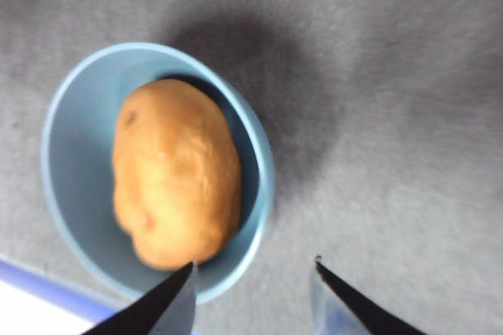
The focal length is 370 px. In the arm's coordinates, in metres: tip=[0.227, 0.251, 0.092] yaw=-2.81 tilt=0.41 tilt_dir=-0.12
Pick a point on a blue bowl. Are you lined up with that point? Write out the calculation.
Blue bowl: pixel (78, 137)
Going straight down, the gripper lands at: (310, 219)
Error right in the picture: about -0.113 m
Error up in the picture: about 0.043 m
Picture right, in the arm's axes = (cos(yaw), sin(yaw)) = (cos(-2.81), sin(-2.81)) = (-0.946, -0.326)
Picture up, in the arm's axes = (-sin(yaw), cos(yaw)) = (0.326, -0.946)
Move = error right * picture right + error up * picture up = -0.113 * (-0.946, -0.326) + 0.043 * (0.326, -0.946) = (0.121, -0.004) m
Goal = tip + move = (0.227, 0.251) + (0.121, -0.004) = (0.348, 0.247) m
Length of the move = sqrt(0.121^2 + (-0.004)^2) = 0.121 m
Lined up (within 0.02 m)? 0.121 >= 0.02, so no
